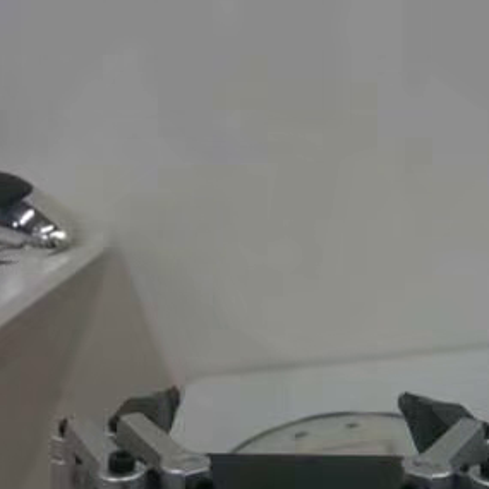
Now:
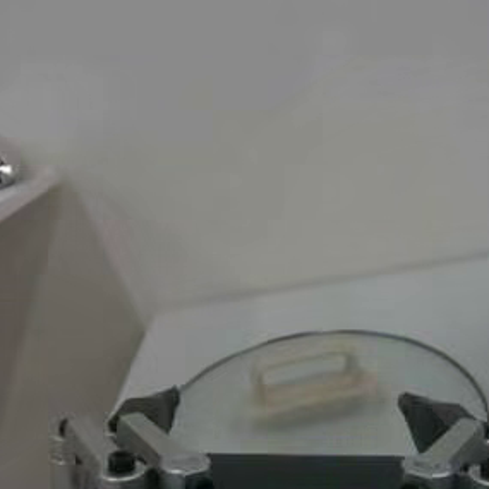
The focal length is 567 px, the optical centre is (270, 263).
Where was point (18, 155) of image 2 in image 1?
[72, 222]
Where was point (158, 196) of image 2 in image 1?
[202, 266]
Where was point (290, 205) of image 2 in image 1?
[330, 281]
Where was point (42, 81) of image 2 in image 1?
[100, 153]
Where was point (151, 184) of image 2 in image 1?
[196, 254]
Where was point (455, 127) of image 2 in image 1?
out of view
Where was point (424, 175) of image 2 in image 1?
[465, 259]
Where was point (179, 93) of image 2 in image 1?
[229, 170]
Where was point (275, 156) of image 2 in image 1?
[318, 234]
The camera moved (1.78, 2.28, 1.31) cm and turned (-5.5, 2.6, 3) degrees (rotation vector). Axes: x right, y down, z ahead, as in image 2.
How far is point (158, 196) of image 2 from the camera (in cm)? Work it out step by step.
Match in image 1: (202, 266)
Lens distortion: small
Corrected for the turn = (202, 266) rotated by (5.5, -2.6, -3) degrees = (174, 216)
Parallax in y = 216 - 196 = 20 px
Pixels from centre = 216 - 263 = -47 px
Depth = (focal length * move down - pixels from centre * move ahead) / parallax = (567 * 2.28 - (-47) * 1.31) / 20 = (1292.76 - (-61.57)) / 20 = 1354.33 / 20 = 67.7 cm
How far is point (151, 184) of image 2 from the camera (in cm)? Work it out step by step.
Match in image 1: (196, 254)
Lens distortion: small
Corrected for the turn = (196, 254) rotated by (5.5, -2.6, -3) degrees = (167, 204)
Parallax in y = 204 - 184 = 20 px
Pixels from centre = 204 - 263 = -59 px
Depth = (focal length * move down - pixels from centre * move ahead) / parallax = (567 * 2.28 - (-59) * 1.31) / 20 = (1292.76 - (-77.29)) / 20 = 1370.05 / 20 = 68.5 cm
